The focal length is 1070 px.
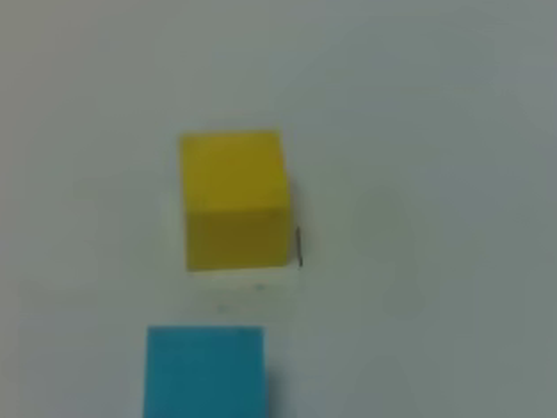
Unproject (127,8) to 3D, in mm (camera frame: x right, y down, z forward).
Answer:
(-74, -99, 538)

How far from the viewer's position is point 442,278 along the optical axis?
0.430m

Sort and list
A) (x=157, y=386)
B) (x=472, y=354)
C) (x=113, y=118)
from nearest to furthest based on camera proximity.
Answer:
(x=157, y=386)
(x=472, y=354)
(x=113, y=118)

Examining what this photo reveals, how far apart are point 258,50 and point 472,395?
209 millimetres

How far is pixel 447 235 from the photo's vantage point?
1.464 ft

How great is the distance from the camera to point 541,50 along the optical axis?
52.8 centimetres

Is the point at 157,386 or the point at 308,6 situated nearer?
the point at 157,386

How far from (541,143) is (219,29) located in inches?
6.49

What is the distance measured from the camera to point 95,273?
42.6 cm

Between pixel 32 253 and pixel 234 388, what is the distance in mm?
122

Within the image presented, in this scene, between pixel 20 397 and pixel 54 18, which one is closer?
pixel 20 397

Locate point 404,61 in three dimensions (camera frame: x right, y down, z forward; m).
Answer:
(0.061, -0.071, 0.519)

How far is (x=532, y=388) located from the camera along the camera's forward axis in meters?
0.397

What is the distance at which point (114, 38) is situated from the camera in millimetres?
522

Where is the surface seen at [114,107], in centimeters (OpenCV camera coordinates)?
(-7.4, -4.6, 49.0)

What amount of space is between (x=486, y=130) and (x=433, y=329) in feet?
0.384

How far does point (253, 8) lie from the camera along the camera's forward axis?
0.542 m

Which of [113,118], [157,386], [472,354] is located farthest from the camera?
[113,118]

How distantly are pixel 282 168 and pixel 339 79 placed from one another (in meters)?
0.109

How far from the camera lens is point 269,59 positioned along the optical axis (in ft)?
1.694

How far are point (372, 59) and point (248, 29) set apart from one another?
63mm

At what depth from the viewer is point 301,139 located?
48.1 centimetres

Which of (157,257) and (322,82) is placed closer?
(157,257)
